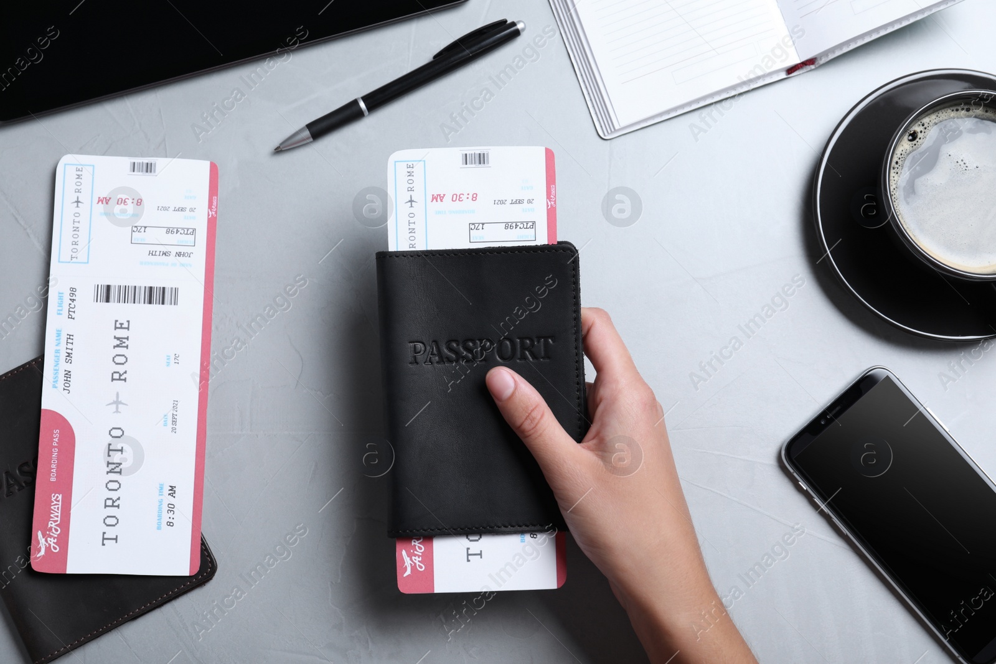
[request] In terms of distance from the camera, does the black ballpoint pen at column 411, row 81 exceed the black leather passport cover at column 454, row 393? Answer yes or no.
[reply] yes
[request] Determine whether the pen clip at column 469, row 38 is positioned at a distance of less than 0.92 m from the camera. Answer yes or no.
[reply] yes
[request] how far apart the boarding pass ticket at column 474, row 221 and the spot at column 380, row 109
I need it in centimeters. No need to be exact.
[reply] ~9 cm
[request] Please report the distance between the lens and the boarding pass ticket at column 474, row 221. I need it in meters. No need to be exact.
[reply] ~0.34 m
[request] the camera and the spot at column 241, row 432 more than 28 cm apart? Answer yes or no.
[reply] yes
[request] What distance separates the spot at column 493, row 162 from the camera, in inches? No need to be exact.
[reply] ~14 in
